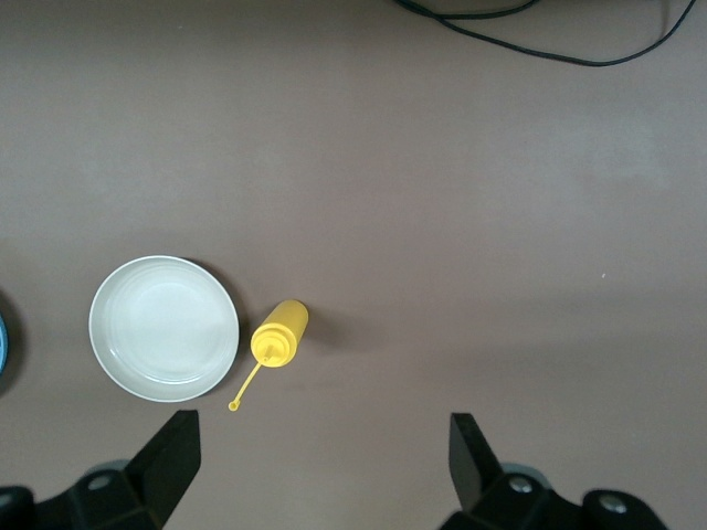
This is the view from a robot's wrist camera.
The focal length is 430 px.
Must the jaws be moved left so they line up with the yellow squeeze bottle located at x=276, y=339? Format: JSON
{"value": true}
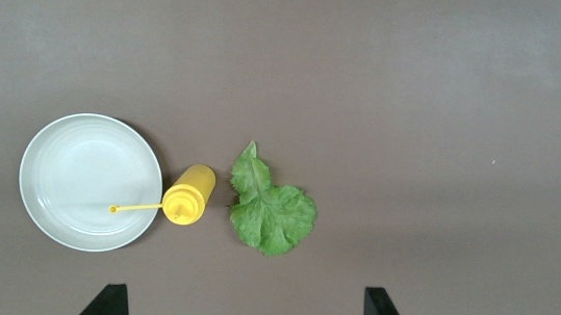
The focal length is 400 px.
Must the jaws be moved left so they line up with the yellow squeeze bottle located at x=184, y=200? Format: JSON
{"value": true}
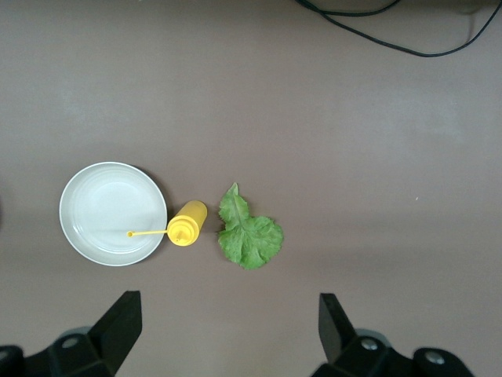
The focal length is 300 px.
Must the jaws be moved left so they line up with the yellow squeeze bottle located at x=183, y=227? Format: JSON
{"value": true}
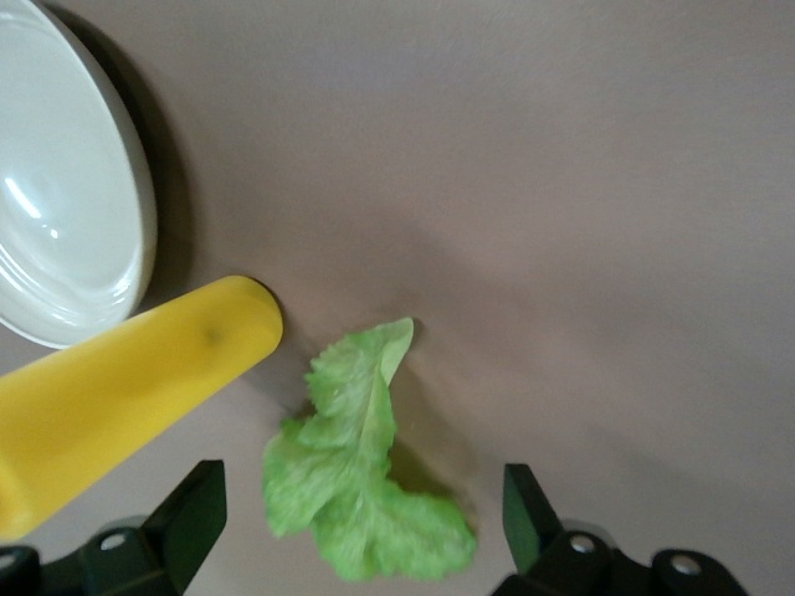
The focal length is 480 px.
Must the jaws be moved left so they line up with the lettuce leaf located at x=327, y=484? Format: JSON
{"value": true}
